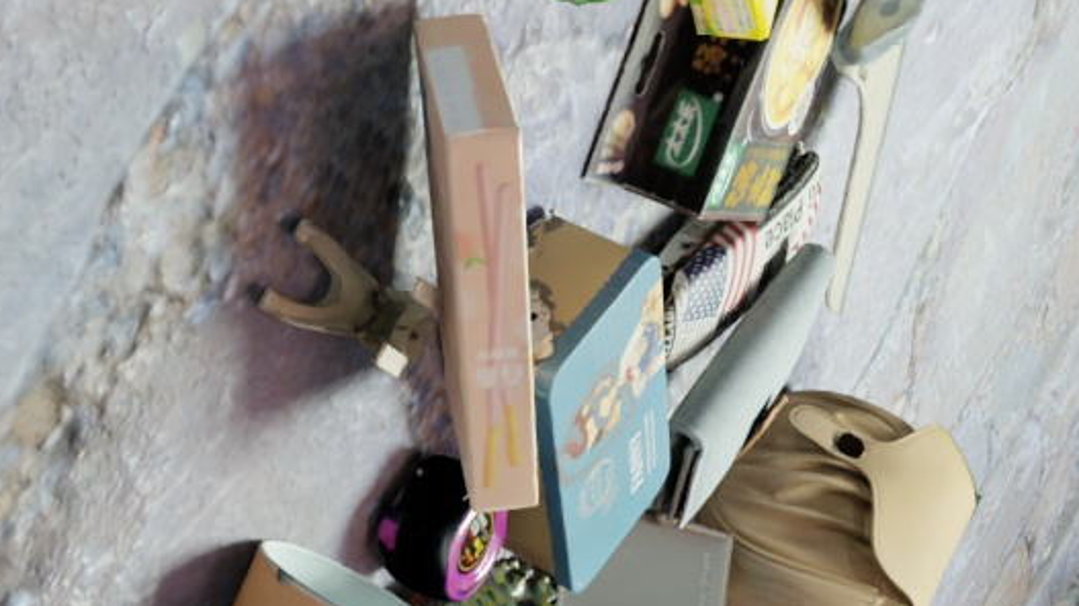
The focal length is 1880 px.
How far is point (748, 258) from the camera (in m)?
0.91
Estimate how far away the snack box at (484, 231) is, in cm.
65.8
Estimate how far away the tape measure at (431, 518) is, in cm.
78.8
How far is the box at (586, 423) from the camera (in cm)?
82.5
